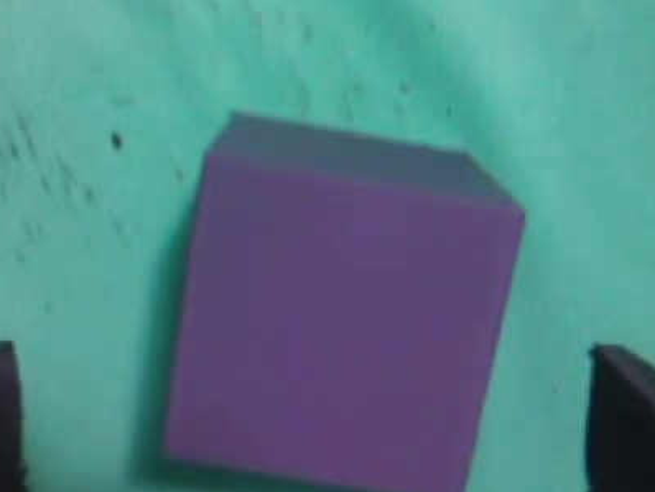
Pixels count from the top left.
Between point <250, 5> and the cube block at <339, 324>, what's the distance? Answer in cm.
about 7.7 centimetres
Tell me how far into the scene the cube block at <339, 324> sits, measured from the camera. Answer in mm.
about 142 millimetres
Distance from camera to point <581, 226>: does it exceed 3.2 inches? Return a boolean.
true
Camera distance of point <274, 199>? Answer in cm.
about 13.5 centimetres
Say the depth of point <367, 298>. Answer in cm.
about 14.0 centimetres
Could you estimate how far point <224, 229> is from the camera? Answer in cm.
about 13.7 centimetres
